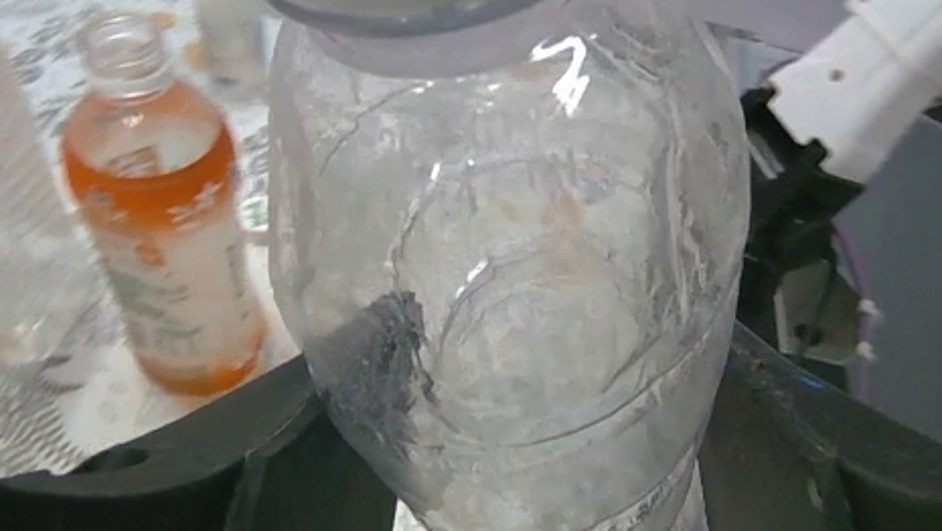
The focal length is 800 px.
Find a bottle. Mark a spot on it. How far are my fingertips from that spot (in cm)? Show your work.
Where the fingertips would meet: at (550, 314), depth ≈ 14.9 cm
Bottle: at (148, 144), depth ≈ 29.4 cm
Forward = object depth − fingertip depth = 29.4 − 14.9 = 14.5 cm
Right of the fingertips ≈ -15.1 cm
Down from the fingertips ≈ -4.5 cm
Straight-line distance = √(forward² + right² + down²) = √(14.5² + (-15.1)² + (-4.5)²) = 21.4 cm
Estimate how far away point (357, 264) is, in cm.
7.8
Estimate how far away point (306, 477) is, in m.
0.087
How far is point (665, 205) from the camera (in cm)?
8.0
